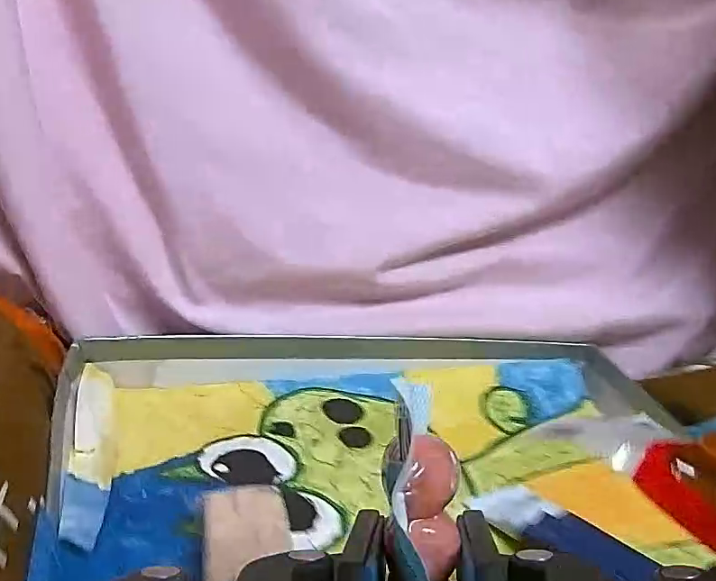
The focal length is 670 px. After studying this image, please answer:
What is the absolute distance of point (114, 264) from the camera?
367 millimetres

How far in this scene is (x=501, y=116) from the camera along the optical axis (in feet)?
1.40

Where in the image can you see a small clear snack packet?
(427,511)

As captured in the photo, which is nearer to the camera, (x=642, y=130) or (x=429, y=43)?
(x=429, y=43)

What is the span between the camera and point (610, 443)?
0.40m

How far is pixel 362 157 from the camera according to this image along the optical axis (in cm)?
40.7

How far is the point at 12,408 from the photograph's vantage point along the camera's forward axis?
0.811ft

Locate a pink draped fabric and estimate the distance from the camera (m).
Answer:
(278, 60), 0.386 m

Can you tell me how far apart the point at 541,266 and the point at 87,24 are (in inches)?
13.06

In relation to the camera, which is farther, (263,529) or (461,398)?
(461,398)

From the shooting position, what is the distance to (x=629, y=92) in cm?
45.8

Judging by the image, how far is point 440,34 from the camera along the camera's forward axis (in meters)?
0.41

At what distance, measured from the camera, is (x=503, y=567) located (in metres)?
0.10

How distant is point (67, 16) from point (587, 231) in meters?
0.38

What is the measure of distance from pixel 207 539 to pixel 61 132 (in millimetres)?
236

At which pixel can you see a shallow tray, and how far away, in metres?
[66,413], 0.310 metres

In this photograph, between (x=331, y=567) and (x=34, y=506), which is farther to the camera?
(x=34, y=506)

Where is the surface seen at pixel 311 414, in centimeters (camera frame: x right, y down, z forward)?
(-2.7, 7.1, 38.1)

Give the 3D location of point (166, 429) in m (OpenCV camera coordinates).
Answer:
(-0.104, 0.072, 0.348)

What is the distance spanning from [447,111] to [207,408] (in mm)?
230
